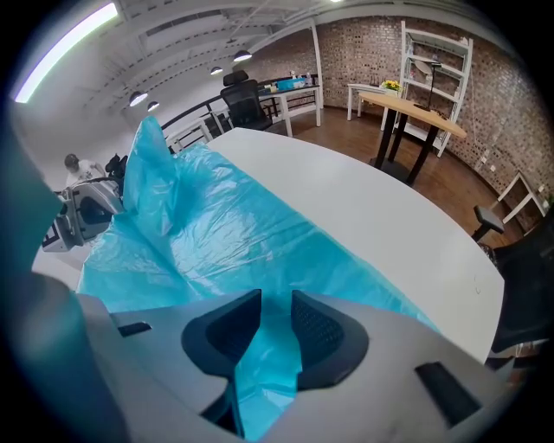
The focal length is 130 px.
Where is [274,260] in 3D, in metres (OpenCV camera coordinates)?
(-0.003, 0.034, 0.119)

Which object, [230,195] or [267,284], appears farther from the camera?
[230,195]

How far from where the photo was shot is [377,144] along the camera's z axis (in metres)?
1.50

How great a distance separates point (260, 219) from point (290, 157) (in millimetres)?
147

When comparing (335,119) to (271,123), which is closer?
(271,123)

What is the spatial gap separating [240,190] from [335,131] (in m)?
2.58

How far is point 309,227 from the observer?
0.13m

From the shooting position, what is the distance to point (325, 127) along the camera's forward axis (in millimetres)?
2035

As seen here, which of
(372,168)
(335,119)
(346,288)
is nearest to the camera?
(346,288)

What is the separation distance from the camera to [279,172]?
20.3cm

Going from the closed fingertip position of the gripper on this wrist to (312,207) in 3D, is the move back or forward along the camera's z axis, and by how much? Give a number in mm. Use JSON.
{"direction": "forward", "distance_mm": 46}

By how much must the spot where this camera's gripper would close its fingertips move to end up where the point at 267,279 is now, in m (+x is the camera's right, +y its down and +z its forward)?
(-0.003, -0.003, 0.006)

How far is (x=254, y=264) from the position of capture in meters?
0.12

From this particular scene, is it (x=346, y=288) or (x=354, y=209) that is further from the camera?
(x=354, y=209)

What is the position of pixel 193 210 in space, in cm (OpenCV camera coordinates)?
(-11.7, -1.9, 16.0)

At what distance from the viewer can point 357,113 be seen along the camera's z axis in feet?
7.15

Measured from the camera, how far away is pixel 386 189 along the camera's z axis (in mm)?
141

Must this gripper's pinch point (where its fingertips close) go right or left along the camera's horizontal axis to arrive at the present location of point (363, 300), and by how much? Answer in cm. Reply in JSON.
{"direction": "right", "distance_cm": 8.1}

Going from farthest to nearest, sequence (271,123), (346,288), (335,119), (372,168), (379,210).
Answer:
(335,119), (271,123), (372,168), (379,210), (346,288)

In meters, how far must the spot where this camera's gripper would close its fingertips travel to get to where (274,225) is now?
0.06

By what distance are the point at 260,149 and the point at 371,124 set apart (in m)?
3.15

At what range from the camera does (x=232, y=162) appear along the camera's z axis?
264 mm

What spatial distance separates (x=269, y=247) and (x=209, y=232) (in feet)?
0.25

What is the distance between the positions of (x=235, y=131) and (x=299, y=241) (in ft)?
1.62

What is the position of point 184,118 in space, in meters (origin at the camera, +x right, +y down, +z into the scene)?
(-1.839, -2.070, 1.809)

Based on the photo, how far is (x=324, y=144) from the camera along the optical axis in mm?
1684

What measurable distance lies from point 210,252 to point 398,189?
24.8cm
